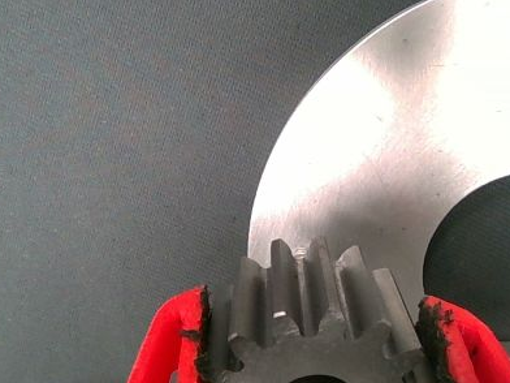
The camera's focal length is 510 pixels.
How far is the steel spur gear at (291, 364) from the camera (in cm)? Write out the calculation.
Physical span ≈ 3.3 cm
Edges: (214, 366), (425, 363)
Span in pixels = √((425 − 214)² + (366 − 363)²) = 211 px
Distance from the camera = focal length × physical span / span in pixels = 510 × 3.3 / 211 = 8.0 cm
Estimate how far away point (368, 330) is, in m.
0.077
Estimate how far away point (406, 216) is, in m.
0.125
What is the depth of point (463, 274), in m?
0.136
